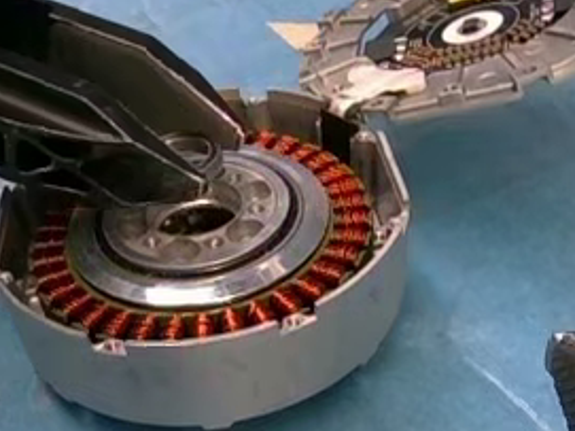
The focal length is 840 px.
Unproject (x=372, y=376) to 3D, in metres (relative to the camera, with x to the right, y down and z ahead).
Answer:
(0.018, 0.035, 0.185)

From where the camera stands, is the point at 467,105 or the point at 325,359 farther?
the point at 467,105

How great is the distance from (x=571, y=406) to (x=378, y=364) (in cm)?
8.8

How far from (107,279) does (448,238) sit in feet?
0.30

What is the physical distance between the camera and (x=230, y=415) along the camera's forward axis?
0.16 metres

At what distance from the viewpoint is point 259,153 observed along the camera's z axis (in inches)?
8.03

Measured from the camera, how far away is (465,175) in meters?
0.24

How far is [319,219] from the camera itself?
0.18 m

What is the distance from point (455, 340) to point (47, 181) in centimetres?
9.6

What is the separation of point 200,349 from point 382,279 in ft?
0.13

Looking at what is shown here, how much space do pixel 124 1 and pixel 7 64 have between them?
200 millimetres

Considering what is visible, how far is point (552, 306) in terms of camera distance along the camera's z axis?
0.652ft

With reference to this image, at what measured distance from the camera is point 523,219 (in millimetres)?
224

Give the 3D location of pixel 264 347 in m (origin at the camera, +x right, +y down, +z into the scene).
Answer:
(-0.005, 0.024, 0.155)

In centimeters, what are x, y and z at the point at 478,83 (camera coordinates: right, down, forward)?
(4.2, -2.9, 19.9)

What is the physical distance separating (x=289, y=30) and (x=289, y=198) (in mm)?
147

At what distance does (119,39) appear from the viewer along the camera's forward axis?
191 mm

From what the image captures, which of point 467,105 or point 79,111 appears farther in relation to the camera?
point 467,105

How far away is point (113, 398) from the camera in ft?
0.53

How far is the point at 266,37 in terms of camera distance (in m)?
0.32

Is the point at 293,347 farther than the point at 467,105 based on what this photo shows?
No
